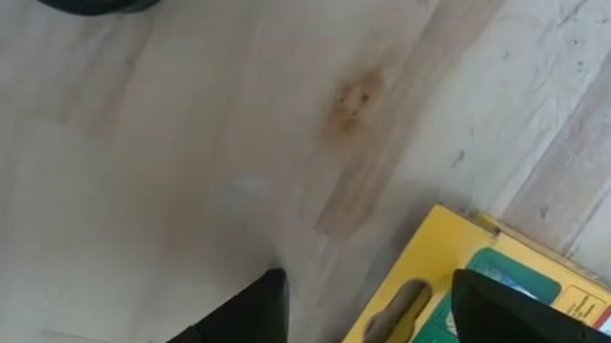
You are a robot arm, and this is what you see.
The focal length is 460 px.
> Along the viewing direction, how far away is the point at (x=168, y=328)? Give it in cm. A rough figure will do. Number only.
10
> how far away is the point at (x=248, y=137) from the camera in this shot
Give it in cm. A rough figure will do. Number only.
9
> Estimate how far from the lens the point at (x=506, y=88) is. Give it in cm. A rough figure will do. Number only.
10
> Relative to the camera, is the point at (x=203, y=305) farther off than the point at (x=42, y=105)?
Yes
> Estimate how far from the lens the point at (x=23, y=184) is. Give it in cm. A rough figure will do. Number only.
8
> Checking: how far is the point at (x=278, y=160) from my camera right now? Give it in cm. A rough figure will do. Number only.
9
